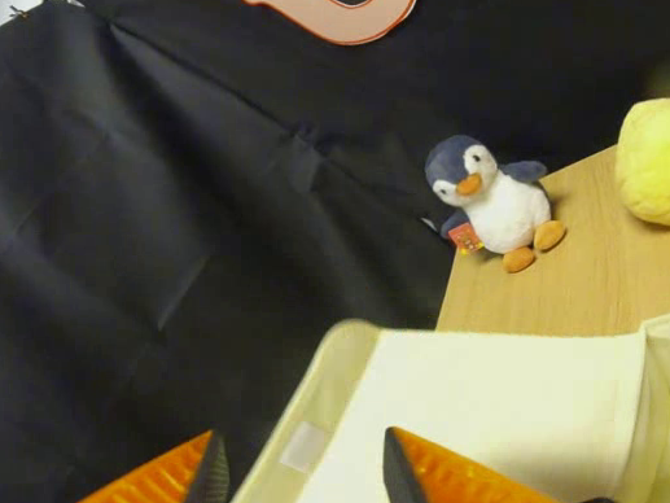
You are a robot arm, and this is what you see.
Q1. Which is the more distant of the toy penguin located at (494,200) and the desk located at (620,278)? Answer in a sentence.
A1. Given the toy penguin located at (494,200) and the desk located at (620,278), the farther one from the lens is the toy penguin.

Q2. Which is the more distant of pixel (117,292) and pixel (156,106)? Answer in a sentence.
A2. Given pixel (117,292) and pixel (156,106), the farther one from the lens is pixel (156,106).

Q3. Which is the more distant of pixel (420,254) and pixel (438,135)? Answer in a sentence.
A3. Given pixel (420,254) and pixel (438,135), the farther one from the lens is pixel (420,254).

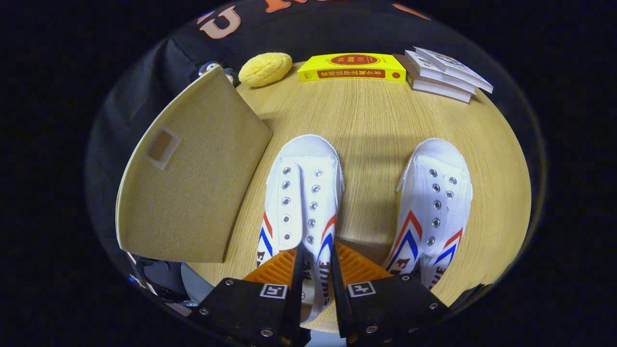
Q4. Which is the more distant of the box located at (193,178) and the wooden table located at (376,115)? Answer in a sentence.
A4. Given the box located at (193,178) and the wooden table located at (376,115), the farther one from the lens is the wooden table.

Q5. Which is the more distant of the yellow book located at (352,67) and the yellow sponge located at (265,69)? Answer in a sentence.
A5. Given the yellow book located at (352,67) and the yellow sponge located at (265,69), the farther one from the lens is the yellow sponge.

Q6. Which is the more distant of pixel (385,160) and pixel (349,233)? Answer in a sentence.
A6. Given pixel (385,160) and pixel (349,233), the farther one from the lens is pixel (385,160).

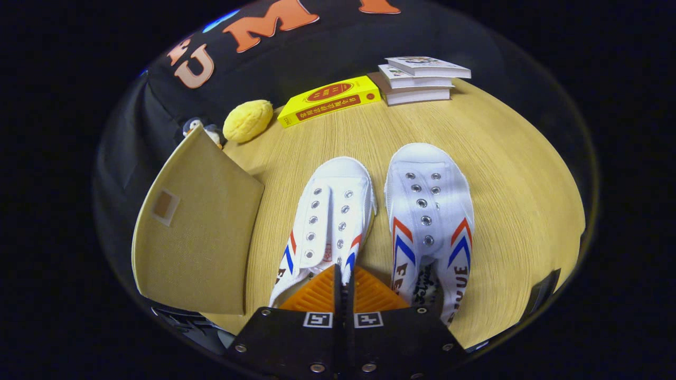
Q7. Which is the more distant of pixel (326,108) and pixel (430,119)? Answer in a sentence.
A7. Given pixel (326,108) and pixel (430,119), the farther one from the lens is pixel (326,108).

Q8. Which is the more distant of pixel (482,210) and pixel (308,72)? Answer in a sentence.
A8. Given pixel (482,210) and pixel (308,72), the farther one from the lens is pixel (308,72).

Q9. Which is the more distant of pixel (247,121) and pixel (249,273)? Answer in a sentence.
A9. Given pixel (247,121) and pixel (249,273), the farther one from the lens is pixel (247,121).

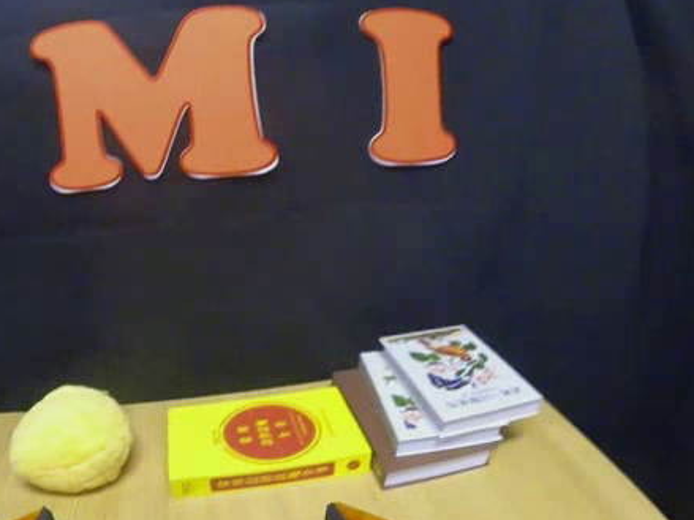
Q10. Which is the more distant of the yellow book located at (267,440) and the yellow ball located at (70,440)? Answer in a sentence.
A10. Given the yellow book located at (267,440) and the yellow ball located at (70,440), the farther one from the lens is the yellow book.

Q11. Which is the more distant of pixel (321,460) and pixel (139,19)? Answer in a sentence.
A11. Given pixel (321,460) and pixel (139,19), the farther one from the lens is pixel (139,19).

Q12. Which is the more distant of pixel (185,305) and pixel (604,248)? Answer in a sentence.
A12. Given pixel (185,305) and pixel (604,248), the farther one from the lens is pixel (604,248).

